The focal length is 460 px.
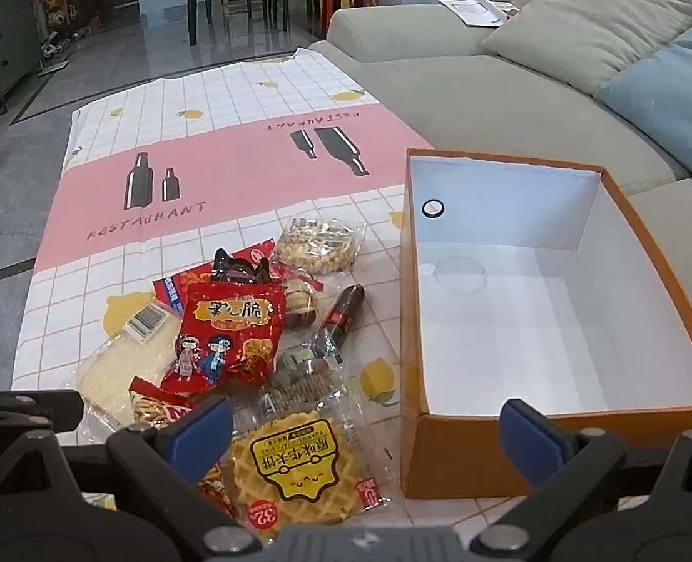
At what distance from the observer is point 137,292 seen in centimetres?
46.5

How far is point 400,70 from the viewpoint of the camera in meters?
0.975

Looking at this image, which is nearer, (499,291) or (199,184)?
(499,291)

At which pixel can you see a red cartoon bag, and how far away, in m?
[228, 337], 0.354 m

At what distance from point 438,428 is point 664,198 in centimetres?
58.1

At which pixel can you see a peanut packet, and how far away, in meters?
(319,246), 0.477 meters

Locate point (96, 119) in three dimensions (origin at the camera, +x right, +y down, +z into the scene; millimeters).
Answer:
(-544, -352, 876)

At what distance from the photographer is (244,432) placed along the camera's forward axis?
1.003 feet

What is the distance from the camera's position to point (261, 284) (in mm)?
408

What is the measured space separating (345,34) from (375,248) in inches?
35.97

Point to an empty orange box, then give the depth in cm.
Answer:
(475, 459), 25.0 cm

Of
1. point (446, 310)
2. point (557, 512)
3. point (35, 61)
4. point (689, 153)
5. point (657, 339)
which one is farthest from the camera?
point (35, 61)

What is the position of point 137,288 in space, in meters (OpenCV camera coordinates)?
(-0.224, 0.007, 0.469)

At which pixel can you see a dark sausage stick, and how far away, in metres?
(344, 318), 0.409 metres

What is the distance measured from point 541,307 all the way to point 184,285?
1.166 ft

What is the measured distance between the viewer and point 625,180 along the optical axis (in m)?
0.619

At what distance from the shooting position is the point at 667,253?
48.2 cm

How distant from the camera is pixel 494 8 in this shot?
3.954ft

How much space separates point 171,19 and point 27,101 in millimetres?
1991

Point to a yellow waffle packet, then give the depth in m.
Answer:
(300, 465), 0.292 m

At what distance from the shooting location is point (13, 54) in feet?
8.018

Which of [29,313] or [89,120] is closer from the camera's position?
[29,313]
